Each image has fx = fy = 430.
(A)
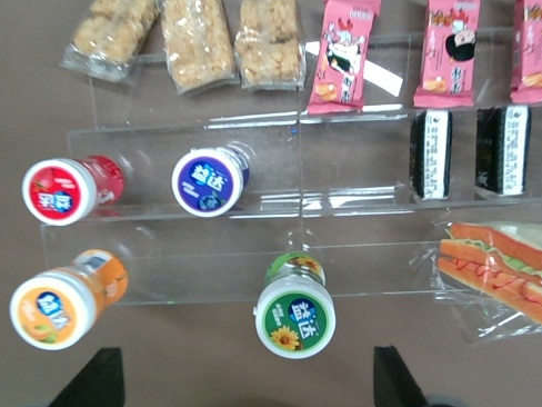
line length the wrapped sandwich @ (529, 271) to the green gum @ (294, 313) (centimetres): 15.7
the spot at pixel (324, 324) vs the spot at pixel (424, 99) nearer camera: spot at pixel (324, 324)
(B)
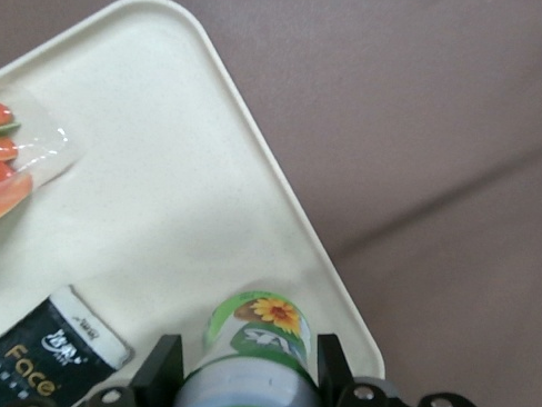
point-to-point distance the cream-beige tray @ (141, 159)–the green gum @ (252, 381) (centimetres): 15.2
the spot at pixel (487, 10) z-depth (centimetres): 23.1
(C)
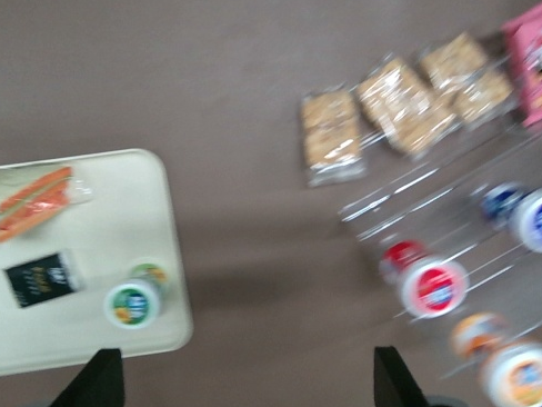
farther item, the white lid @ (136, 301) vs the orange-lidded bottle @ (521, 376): white lid
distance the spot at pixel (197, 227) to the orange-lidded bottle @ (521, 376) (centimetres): 38.1
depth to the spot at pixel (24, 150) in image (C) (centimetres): 52.8
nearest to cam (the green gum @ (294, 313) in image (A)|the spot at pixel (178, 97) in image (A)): green gum @ (294, 313) in image (A)
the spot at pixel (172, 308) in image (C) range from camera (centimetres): 56.4
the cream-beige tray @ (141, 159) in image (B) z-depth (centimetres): 23.9
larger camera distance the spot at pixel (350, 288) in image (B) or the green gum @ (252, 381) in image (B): spot at pixel (350, 288) in image (B)
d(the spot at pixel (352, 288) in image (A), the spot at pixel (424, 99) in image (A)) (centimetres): 23.5
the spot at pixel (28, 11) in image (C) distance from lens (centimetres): 50.4
